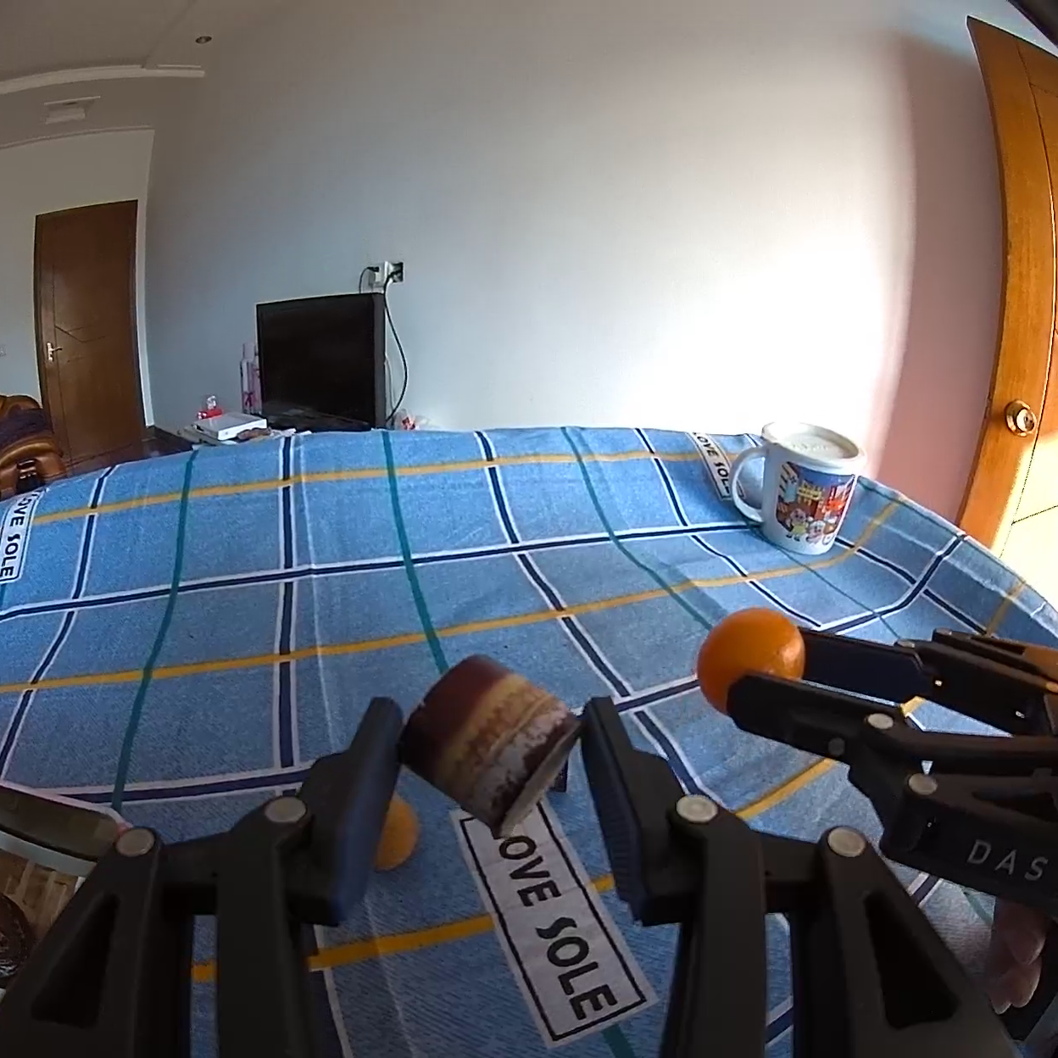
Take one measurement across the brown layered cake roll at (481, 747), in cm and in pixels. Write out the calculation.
Real span ≈ 3.0 cm
Edges: (446, 794), (531, 683)
Apparent span = sqrt((531 - 446)^2 + (794 - 683)^2) = 140 px
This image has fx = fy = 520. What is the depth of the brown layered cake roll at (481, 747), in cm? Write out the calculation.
Distance = focal length * real span / apparent span = 520 * 3.0 / 140 = 11.1 cm
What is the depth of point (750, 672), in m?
0.138
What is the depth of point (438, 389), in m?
1.550
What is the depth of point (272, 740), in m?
0.197
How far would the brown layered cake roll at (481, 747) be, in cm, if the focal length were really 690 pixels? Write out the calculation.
Distance = focal length * real span / apparent span = 690 * 3.0 / 140 = 14.8 cm
